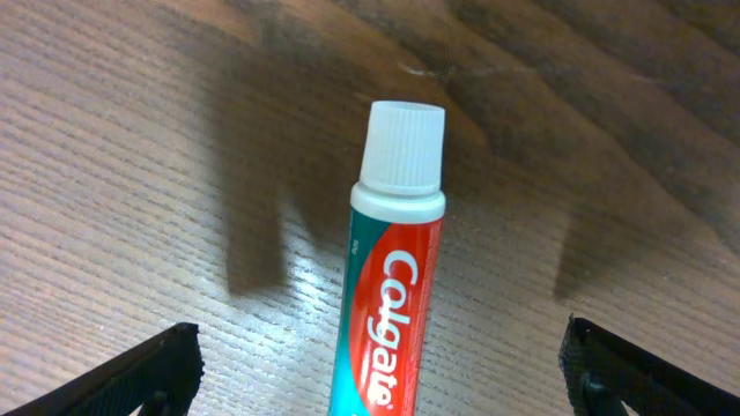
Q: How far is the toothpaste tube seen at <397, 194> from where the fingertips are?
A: 41 millimetres
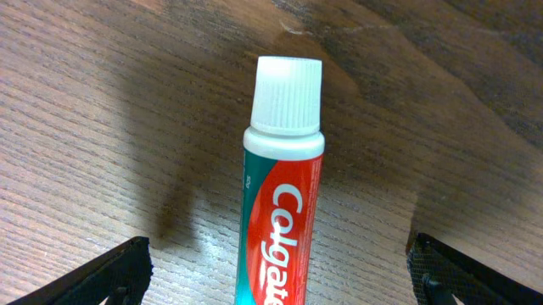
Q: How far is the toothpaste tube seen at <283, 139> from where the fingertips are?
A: 47 millimetres
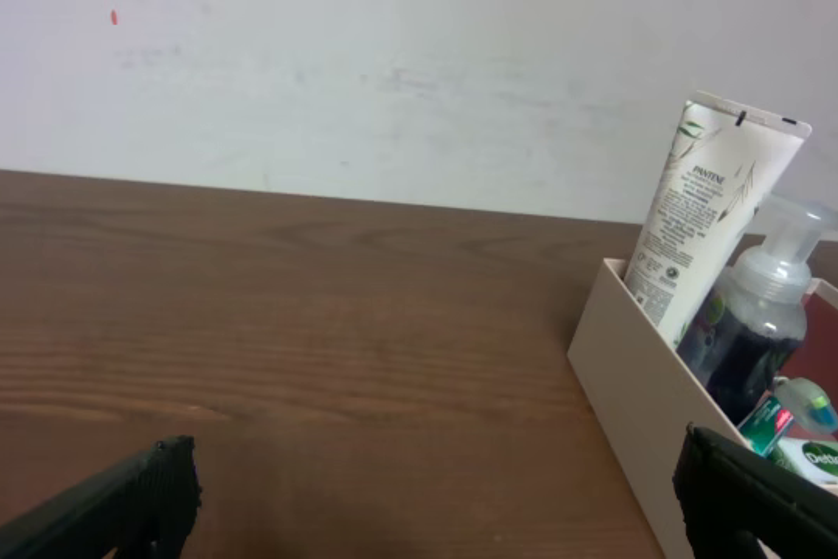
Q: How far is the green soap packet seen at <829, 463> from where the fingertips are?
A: 336 millimetres
